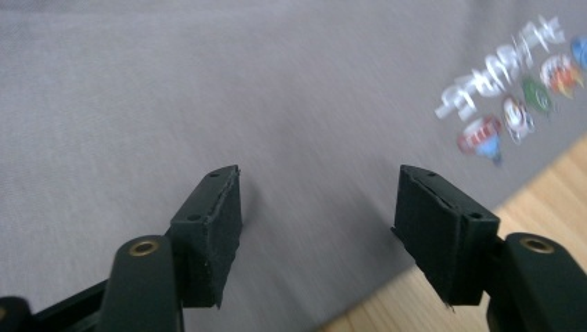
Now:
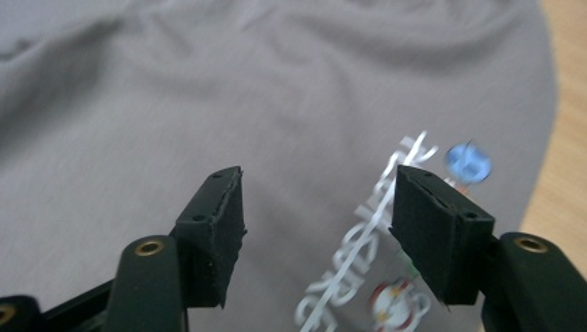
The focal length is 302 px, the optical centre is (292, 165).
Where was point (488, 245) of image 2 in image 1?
on the gripper
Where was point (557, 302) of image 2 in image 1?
on the gripper
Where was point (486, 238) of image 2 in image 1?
on the gripper
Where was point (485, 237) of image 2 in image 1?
on the gripper
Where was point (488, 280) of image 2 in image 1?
on the gripper
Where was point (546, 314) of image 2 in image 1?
on the gripper
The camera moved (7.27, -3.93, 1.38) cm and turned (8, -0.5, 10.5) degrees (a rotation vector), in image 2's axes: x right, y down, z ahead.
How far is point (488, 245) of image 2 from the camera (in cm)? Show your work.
Match in image 1: it moves with the camera, so can't triangulate
Estimated depth ≈ 7.0 cm
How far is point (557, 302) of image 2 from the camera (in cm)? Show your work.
Match in image 1: it moves with the camera, so can't triangulate
Estimated depth ≈ 5.1 cm
